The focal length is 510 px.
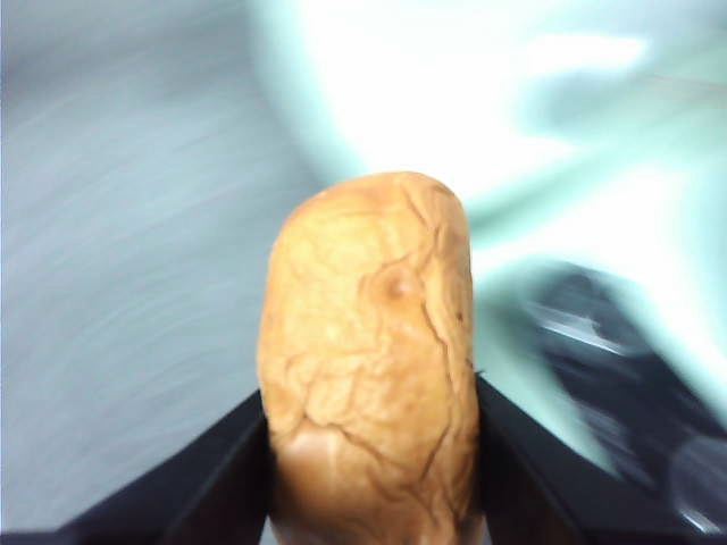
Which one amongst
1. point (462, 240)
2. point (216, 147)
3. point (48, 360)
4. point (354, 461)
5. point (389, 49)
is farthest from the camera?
point (216, 147)

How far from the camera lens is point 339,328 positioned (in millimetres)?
93

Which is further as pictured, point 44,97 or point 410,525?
point 44,97

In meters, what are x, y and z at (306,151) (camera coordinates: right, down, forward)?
(-0.040, -0.071, 0.305)

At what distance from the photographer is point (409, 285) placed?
0.097m

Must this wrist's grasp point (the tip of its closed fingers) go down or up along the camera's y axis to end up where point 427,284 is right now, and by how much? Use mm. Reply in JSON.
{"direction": "up", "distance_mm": 27}

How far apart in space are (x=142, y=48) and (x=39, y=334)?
0.636 feet

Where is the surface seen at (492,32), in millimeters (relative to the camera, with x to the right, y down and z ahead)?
(50, -99, 214)

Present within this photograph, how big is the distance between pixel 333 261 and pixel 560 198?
0.156 m

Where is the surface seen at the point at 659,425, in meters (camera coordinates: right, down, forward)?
(0.103, 0.056, 0.185)

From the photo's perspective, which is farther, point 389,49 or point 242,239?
point 242,239

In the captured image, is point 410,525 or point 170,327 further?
point 170,327

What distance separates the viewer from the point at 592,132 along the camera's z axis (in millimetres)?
219

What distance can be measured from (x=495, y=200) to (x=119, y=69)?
0.261 m

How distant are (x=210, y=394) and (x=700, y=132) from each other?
25.2 cm

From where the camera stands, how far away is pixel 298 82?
256mm

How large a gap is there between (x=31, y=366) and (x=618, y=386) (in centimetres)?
26.9

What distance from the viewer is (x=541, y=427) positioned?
9.4cm

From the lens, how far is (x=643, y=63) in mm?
211

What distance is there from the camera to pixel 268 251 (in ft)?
0.917

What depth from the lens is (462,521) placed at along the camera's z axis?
93 millimetres

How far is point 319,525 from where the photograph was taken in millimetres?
89

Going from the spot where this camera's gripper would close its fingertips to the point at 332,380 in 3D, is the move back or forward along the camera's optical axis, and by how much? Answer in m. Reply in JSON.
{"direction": "back", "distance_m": 0.032}

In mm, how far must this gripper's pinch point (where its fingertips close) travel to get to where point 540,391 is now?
93

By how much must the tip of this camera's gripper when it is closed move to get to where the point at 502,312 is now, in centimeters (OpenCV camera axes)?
(5.1, -1.3, 8.0)

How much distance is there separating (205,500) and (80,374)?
0.215 meters

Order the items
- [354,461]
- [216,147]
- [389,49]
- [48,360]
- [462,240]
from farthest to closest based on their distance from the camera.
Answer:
[216,147], [48,360], [389,49], [462,240], [354,461]
